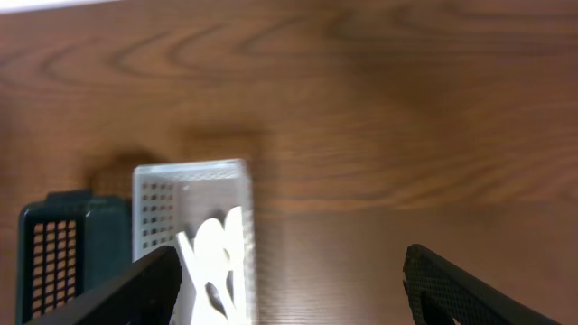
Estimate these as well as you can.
### the depth at the spot at (466,171)?
a. 20.6 centimeters
b. 38.2 centimeters
c. 71.1 centimeters
b.

### Quick check: how far is the spot at (164,98) from the spot at (189,292)?
a. 27.3 centimeters
b. 51.6 centimeters
a.

### Depth to the spot at (164,98), please.
a. 42.9 centimeters
b. 26.7 centimeters
c. 16.6 centimeters
a.

